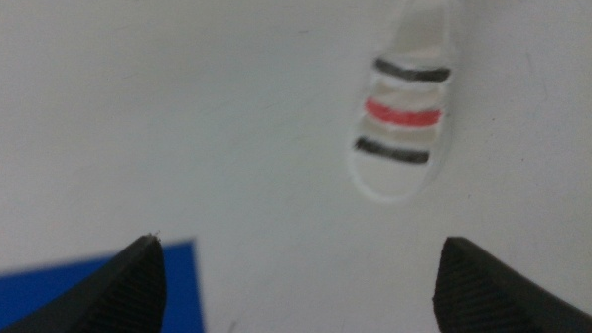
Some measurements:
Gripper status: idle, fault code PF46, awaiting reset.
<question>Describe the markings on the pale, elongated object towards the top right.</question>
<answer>It has three bands across it, a red one between two dark ones.</answer>
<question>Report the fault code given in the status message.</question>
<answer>The fault code is PF46.</answer>
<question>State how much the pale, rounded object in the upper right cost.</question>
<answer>Can't tell from a photo.</answer>
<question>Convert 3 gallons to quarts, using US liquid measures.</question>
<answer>Three US gallons equal 12 quarts.</answer>
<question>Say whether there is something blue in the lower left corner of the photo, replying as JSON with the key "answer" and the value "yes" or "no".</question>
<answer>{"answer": "yes"}</answer>
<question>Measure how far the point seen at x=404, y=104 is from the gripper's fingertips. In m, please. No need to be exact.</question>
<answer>Something like 0.16 m.</answer>
